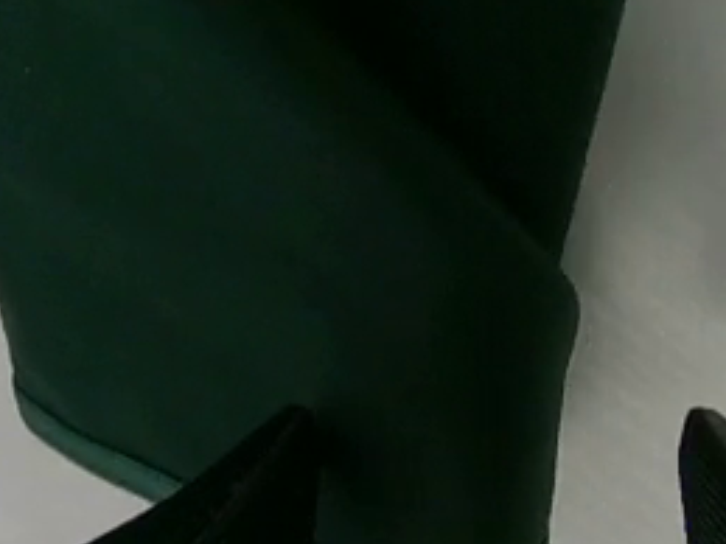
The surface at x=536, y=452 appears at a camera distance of 14 centimetres.
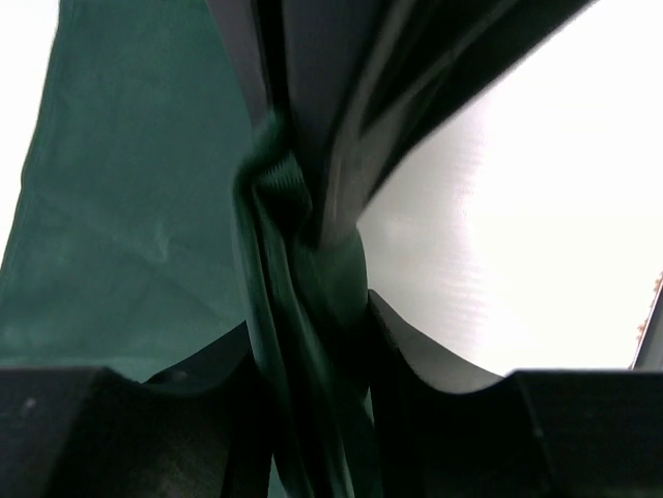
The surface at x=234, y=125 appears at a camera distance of 18 centimetres.
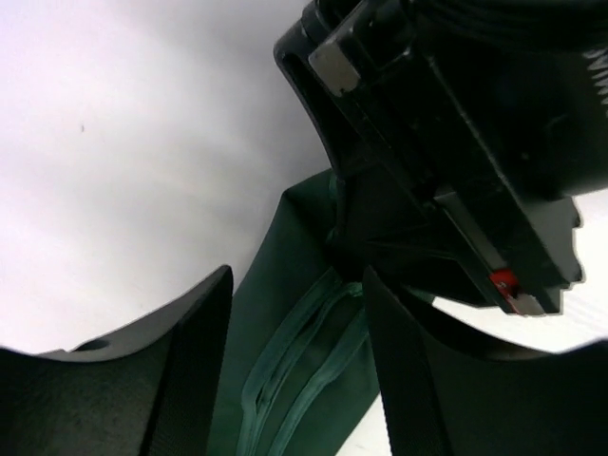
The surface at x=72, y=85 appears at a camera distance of 18 centimetres.
